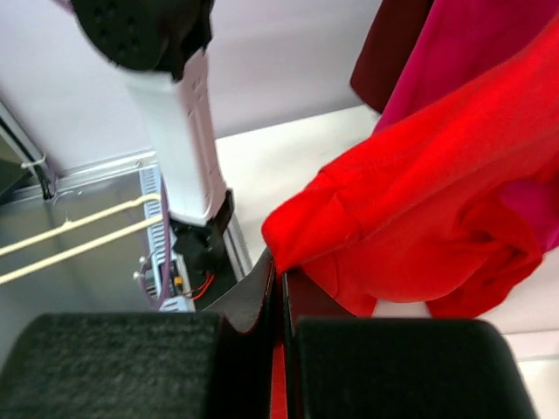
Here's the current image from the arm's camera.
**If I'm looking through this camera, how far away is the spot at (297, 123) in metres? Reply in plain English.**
The spot at (297, 123) sits about 0.781 metres away.

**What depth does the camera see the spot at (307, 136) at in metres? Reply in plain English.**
It's roughly 0.749 metres from the lens.

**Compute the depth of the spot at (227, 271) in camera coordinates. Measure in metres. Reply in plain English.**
0.530 metres or so.

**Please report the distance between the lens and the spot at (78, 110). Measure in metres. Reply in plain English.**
0.608 metres.

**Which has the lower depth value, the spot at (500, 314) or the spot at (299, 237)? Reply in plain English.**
The spot at (299, 237), by the look of it.

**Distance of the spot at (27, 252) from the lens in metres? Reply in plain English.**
The depth is 0.565 metres.

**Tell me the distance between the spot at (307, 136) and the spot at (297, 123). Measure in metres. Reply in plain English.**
That's roughly 0.053 metres.

